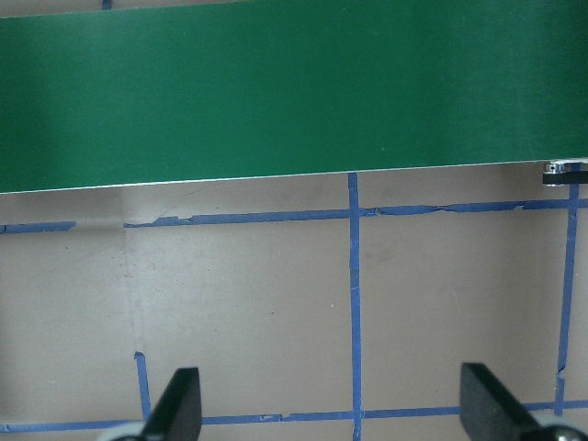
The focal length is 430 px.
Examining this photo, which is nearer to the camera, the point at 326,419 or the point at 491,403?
the point at 491,403

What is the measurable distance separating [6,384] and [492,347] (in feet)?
1.835

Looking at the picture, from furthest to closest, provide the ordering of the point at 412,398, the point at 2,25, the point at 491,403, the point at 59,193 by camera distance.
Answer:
the point at 412,398, the point at 59,193, the point at 2,25, the point at 491,403

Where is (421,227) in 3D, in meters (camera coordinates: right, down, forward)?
(0.136, 0.007, 0.462)

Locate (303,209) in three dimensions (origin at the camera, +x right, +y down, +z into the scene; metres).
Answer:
(0.008, -0.011, 0.459)

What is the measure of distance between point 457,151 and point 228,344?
1.039 ft

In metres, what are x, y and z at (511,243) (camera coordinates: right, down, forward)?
(0.235, 0.024, 0.466)

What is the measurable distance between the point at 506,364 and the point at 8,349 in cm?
56.8

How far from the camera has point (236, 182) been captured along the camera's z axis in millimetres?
453

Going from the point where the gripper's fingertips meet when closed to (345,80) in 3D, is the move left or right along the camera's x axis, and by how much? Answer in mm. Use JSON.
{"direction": "right", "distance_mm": 31}

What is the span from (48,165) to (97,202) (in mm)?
85

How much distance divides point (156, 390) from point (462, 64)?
0.466 meters

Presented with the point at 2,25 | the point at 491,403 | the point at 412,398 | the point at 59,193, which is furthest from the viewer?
the point at 412,398

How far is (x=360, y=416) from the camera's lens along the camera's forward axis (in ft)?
1.637

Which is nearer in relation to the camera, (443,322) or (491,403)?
(491,403)

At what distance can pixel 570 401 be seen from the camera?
497 millimetres

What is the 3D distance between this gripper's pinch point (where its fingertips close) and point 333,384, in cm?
35.8

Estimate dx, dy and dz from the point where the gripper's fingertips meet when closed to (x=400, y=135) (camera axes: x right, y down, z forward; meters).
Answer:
(0.079, -0.132, 0.214)

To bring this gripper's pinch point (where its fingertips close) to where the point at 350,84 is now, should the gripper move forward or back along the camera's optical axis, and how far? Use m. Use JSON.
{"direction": "forward", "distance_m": 0.209}

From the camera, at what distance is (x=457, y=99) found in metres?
0.371

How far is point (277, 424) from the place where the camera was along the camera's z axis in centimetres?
50.0

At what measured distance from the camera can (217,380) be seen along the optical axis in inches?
19.31

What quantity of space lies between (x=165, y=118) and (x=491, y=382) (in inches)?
12.94

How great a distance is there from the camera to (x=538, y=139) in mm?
374

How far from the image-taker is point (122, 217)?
0.458 metres

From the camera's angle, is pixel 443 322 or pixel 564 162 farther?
pixel 443 322

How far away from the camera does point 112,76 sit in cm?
36.7
